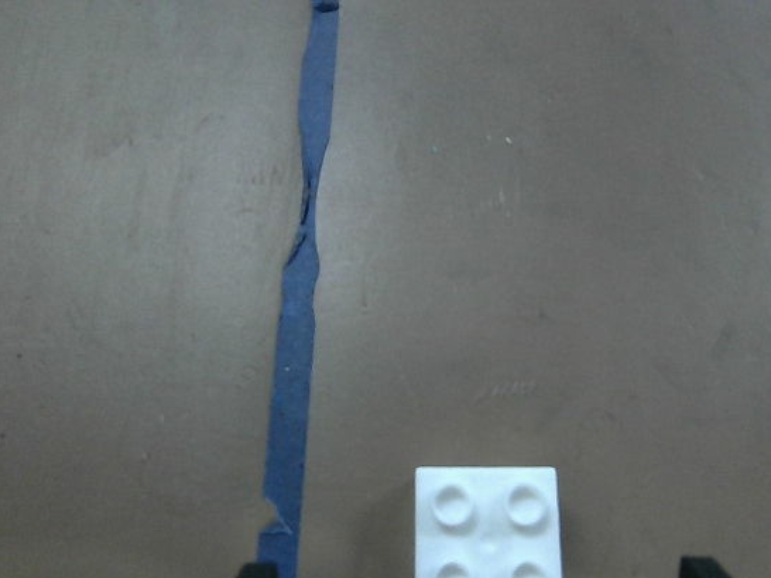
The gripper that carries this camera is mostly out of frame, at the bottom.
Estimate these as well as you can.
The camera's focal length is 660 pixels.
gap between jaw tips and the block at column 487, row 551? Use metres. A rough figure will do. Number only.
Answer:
0.02
